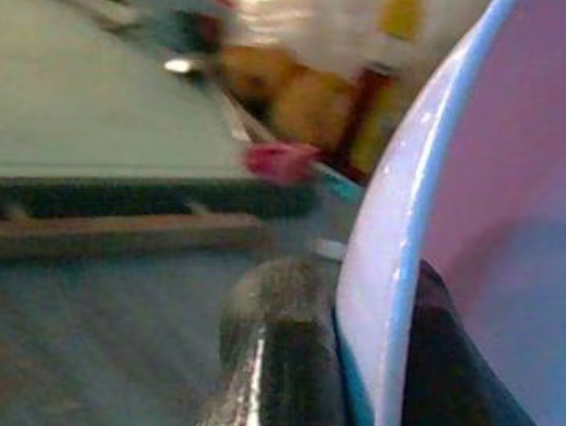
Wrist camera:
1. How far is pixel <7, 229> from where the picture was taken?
~9.8 in.
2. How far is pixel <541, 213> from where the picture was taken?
~5.2 in.
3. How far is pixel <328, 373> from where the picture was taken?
~2.5 in.
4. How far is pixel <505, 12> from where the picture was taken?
~2.6 in.
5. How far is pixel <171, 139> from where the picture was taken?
~13.9 in.
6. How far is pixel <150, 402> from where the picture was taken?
~7.9 in.
